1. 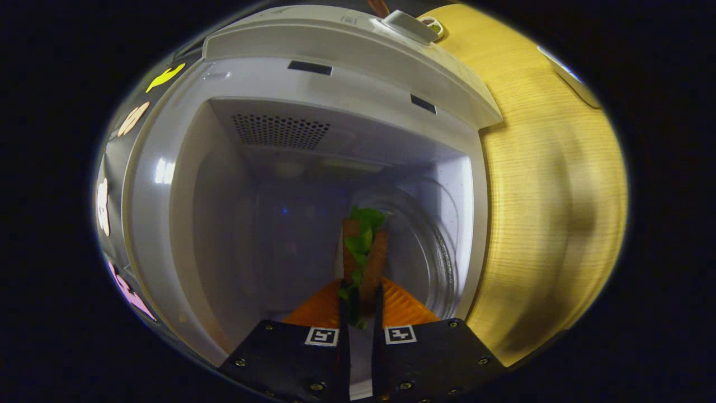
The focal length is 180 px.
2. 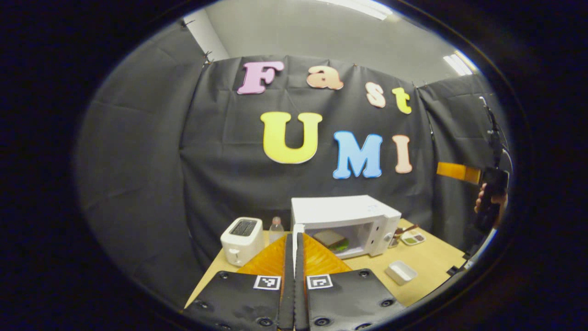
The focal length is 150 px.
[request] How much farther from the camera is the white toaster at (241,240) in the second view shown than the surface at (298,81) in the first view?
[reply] 38 centimetres
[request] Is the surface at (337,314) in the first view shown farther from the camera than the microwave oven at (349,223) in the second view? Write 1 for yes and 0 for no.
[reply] 0
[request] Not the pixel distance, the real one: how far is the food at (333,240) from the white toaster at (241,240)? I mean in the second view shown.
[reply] 41 centimetres
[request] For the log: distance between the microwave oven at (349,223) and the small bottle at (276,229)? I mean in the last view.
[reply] 29 centimetres
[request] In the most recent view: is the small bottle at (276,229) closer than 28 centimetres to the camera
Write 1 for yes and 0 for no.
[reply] 0
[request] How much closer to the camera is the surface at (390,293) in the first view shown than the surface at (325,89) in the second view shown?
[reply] 71 centimetres
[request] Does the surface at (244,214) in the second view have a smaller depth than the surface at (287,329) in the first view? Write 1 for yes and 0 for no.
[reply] 0
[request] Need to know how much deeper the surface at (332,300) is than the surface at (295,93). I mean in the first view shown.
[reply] 3 centimetres
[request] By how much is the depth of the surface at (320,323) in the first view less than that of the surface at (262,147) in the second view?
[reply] 72 centimetres
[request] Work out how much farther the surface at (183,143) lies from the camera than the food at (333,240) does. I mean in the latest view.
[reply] 10 centimetres
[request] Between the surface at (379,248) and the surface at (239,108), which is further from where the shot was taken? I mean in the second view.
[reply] the surface at (239,108)
